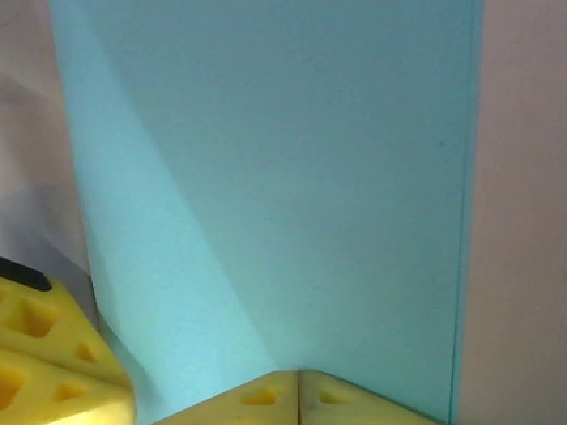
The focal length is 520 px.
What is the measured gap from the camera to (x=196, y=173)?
10.3 cm

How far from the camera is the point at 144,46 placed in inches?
4.13

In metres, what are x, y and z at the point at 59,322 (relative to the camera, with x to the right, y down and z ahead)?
(-0.054, 0.026, 0.124)

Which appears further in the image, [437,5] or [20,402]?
[20,402]

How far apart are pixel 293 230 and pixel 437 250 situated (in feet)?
0.087

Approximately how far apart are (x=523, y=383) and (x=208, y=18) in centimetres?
7.6

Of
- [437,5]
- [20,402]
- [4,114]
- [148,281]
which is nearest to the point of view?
[437,5]

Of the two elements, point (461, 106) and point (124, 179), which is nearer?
point (461, 106)

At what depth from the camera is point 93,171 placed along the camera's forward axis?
0.434 feet

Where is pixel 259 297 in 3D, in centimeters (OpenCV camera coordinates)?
(-0.5, 1.6, 9.8)

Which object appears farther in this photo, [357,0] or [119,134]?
[119,134]

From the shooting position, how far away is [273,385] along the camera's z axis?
0.084 m

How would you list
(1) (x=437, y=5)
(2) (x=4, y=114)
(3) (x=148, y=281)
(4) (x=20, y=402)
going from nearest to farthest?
(1) (x=437, y=5) → (4) (x=20, y=402) → (3) (x=148, y=281) → (2) (x=4, y=114)

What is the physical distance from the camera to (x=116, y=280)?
138mm

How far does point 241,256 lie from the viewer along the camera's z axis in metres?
0.099

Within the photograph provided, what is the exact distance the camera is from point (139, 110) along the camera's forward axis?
112mm

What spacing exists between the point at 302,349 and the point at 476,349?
34mm

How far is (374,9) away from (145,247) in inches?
3.14

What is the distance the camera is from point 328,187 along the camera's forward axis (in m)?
0.081

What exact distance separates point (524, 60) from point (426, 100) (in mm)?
13

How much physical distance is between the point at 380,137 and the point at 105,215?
87mm

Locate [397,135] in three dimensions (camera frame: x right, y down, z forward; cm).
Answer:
(1.6, -1.1, 7.0)

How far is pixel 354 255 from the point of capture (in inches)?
3.15
